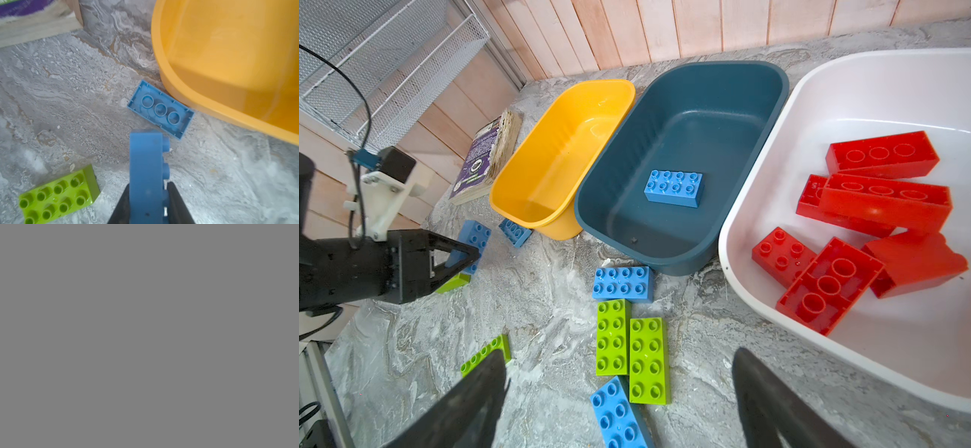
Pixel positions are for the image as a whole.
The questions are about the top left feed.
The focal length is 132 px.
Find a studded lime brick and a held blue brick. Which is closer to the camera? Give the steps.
Studded lime brick: pixel (57, 197), depth ≈ 12.2 cm
Held blue brick: pixel (146, 172), depth ≈ 7.4 cm
Comparison: 7.4 < 12.2
Closer: held blue brick
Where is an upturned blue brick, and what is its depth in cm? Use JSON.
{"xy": [160, 109], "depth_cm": 14.0}
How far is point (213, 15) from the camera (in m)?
0.153
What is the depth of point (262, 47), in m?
0.150
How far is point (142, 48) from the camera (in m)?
0.152
